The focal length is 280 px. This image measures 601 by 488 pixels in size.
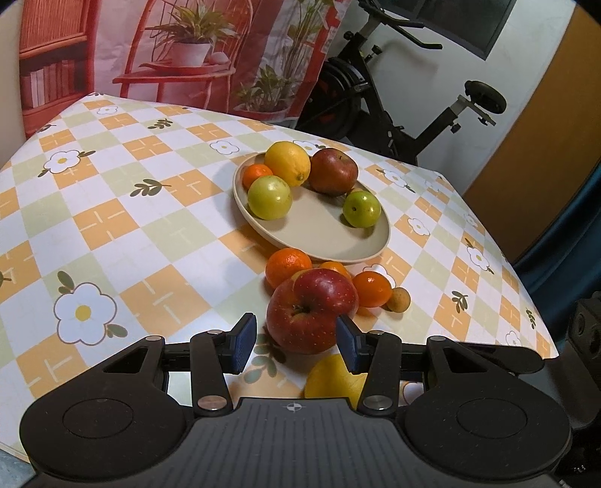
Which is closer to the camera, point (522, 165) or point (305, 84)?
point (522, 165)

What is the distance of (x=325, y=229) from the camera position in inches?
12.75

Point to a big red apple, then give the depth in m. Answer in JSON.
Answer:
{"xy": [312, 312], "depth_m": 0.185}

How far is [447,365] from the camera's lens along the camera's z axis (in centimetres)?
7.1

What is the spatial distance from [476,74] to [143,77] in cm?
146.2

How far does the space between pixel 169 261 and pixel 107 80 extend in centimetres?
69.2

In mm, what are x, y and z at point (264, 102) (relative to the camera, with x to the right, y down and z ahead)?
(-130, -657, 1088)

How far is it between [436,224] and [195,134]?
1.396 ft

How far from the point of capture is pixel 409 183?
52.5 cm

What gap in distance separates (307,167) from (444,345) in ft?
0.913

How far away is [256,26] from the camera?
74.4cm

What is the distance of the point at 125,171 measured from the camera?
0.283m

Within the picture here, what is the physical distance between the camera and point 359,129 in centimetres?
130.1

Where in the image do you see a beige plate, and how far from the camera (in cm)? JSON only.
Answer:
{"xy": [319, 225], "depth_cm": 32.4}

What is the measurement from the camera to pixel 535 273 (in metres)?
0.708

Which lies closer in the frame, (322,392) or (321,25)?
(322,392)

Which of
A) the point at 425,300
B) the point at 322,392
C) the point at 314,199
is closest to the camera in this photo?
the point at 322,392

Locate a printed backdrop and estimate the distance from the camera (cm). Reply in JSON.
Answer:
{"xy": [188, 56], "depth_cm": 67.0}

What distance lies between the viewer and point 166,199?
279 mm

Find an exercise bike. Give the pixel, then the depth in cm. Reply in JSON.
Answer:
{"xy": [373, 99], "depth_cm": 116.5}

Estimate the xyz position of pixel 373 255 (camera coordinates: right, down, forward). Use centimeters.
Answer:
(8.2, 0.2, 28.3)
